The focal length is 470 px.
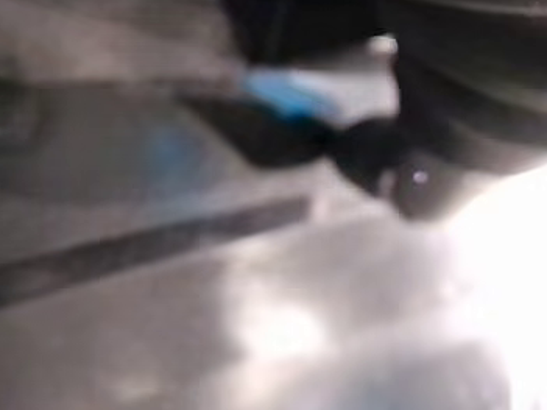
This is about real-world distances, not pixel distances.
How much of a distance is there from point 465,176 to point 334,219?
4.6 centimetres

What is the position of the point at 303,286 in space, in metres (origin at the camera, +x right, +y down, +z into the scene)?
(0.007, 0.020, 0.118)

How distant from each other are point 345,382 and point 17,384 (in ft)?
0.244

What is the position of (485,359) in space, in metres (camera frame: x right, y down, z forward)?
(0.058, 0.042, 0.143)

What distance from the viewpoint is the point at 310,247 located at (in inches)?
4.71

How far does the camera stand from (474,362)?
0.460 feet

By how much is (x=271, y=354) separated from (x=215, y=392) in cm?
1.6

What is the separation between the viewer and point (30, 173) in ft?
0.290

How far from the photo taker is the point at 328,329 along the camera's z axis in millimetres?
120

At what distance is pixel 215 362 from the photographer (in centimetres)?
10.5

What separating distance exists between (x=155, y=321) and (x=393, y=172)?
57mm

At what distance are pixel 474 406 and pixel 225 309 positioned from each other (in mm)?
77

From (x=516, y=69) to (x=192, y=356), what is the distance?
0.080 metres

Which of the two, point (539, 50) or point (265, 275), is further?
point (265, 275)

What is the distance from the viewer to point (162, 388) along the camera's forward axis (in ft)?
0.323

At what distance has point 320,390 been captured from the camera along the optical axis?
0.383 feet

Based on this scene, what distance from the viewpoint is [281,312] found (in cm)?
11.4

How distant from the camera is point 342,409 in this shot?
11.9 centimetres

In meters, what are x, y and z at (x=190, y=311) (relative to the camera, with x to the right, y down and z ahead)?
(-0.018, 0.023, 0.103)
